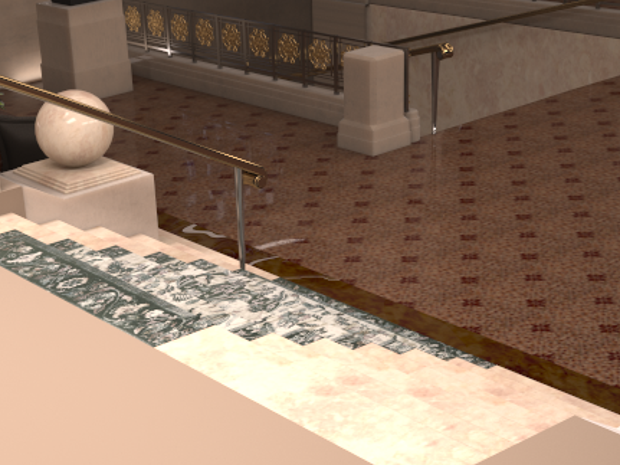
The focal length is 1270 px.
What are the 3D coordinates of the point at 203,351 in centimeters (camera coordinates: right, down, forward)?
(-44, 49, 527)

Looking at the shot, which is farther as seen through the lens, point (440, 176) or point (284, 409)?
point (440, 176)

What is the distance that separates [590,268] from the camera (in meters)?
8.54

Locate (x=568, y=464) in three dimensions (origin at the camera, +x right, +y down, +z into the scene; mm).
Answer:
(869, 782, 4341)

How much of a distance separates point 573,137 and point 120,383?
23.3ft

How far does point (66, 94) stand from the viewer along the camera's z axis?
8052 millimetres

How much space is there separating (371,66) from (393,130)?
1.99ft

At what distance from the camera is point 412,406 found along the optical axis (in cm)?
505

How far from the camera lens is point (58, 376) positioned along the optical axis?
16.7 feet

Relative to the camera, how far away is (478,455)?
4.41 meters

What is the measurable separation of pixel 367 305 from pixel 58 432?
146 inches

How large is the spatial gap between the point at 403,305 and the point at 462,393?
2.41 metres

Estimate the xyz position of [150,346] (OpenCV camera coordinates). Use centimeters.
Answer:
(-67, 48, 533)

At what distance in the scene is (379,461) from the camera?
439 cm

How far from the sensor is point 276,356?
5.20 m

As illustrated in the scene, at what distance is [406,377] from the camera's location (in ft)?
18.3

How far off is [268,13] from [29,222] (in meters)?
19.0

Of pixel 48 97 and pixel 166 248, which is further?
pixel 166 248

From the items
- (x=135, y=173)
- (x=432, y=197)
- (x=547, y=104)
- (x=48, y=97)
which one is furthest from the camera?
(x=547, y=104)

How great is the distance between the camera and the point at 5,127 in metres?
9.60

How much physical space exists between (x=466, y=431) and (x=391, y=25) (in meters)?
12.9

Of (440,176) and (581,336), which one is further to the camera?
(440,176)

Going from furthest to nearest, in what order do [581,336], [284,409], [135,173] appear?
[135,173] → [581,336] → [284,409]
